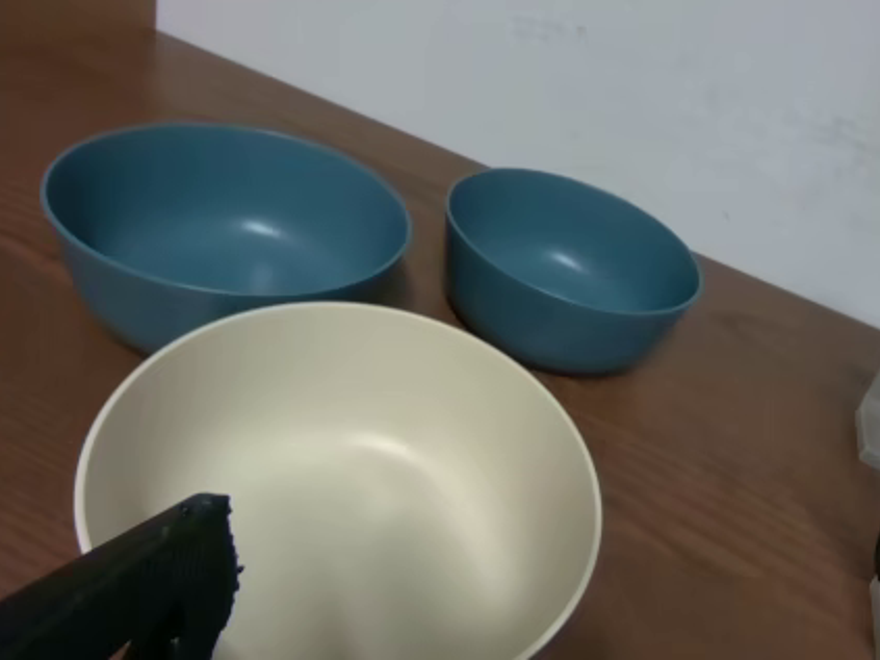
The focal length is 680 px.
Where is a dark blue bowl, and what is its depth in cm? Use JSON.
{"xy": [221, 221], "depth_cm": 40.2}
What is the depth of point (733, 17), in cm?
51.8
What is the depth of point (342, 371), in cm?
29.5
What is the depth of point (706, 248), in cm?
60.8
